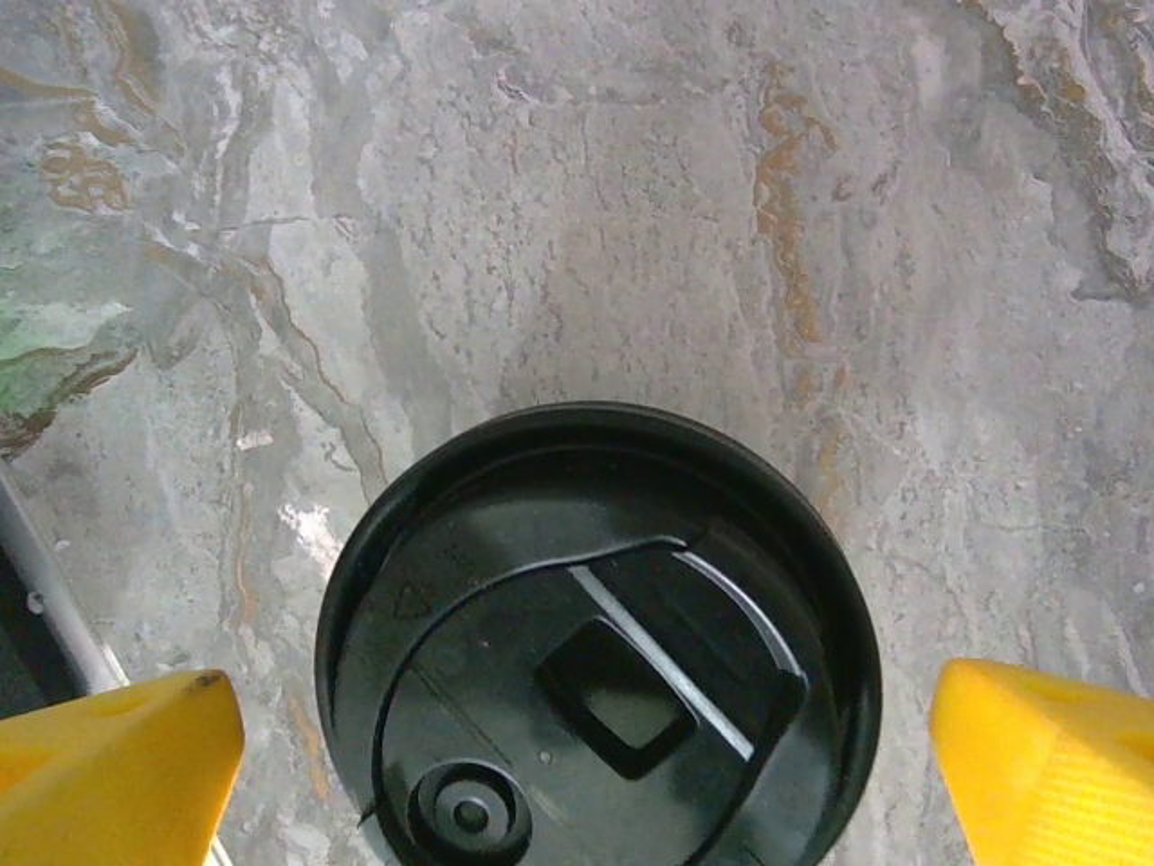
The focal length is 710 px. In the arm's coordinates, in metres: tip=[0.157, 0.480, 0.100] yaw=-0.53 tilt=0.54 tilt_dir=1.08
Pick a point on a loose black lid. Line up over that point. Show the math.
Loose black lid: at (595, 659)
Spot straight below the gripper: (587, 693)
Error right in the picture ~ 0.001 m
Error up in the picture ~ 0.005 m
Picture right, in the arm's axes = (cos(yaw), sin(yaw)) = (cos(-0.53), sin(-0.53)) = (0.863, -0.506)
Picture up, in the arm's axes = (-sin(yaw), cos(yaw)) = (0.506, 0.863)
Move = error right * picture right + error up * picture up = 0.001 * (0.863, -0.506) + 0.005 * (0.506, 0.863) = (0.003, 0.004) m
Target = tip + move = (0.157, 0.480) + (0.003, 0.004) = (0.160, 0.484) m
Length of the move = sqrt(0.003**2 + 0.004**2) = 0.005 m
Lined up before moving (within 0.02 m)? 0.005 < 0.02, so yes
